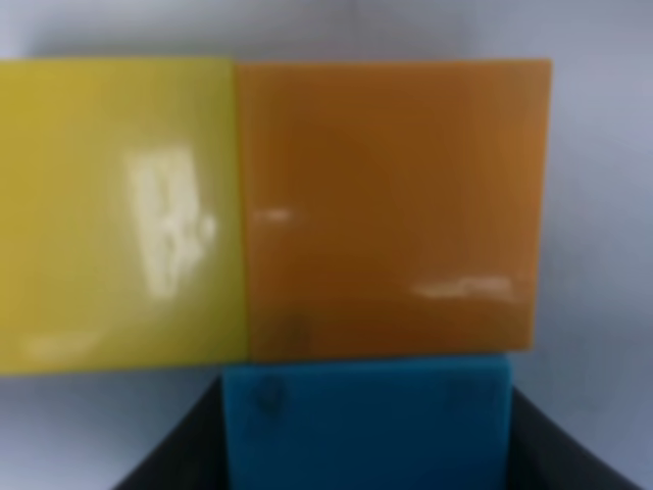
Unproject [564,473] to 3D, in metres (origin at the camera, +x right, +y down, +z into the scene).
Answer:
(0.039, 0.038, 0.105)

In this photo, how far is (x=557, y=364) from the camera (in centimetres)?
14.5

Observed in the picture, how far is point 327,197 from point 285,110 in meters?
0.015

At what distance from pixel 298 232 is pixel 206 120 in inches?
0.90

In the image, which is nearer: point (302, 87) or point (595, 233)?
point (302, 87)

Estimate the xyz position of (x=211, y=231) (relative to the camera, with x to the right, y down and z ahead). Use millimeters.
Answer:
(-19, -2, 99)

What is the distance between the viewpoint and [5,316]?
0.101m

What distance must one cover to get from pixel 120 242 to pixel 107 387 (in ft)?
0.173

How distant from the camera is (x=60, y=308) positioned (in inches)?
3.97

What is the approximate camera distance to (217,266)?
0.100 metres

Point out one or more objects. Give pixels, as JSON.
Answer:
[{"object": "scattered blocks", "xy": [378, 305]}, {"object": "smooth blue cube", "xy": [367, 425]}]

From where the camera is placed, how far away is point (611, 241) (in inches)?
5.53

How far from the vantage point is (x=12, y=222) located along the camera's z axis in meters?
0.098

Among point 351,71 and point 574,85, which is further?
point 574,85

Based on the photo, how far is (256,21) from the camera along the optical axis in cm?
12.7

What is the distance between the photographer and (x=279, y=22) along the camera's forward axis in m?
0.127

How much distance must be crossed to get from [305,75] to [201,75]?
16 millimetres
